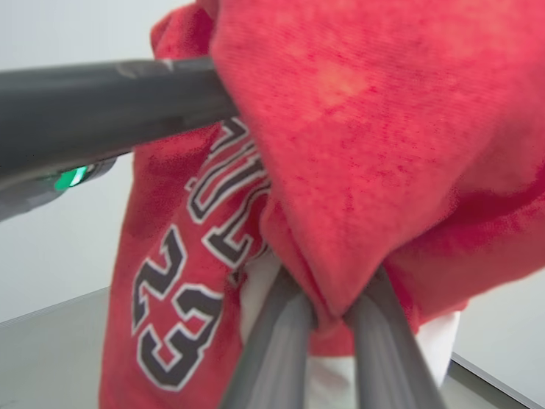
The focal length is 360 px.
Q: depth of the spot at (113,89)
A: around 86 mm
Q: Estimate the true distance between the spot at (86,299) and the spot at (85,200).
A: around 250 mm
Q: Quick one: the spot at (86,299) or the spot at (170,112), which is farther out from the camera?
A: the spot at (86,299)
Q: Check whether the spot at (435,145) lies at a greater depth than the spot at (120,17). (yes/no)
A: no
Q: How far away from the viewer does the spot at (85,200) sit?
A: around 729 mm
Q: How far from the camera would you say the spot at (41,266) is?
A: around 719 mm
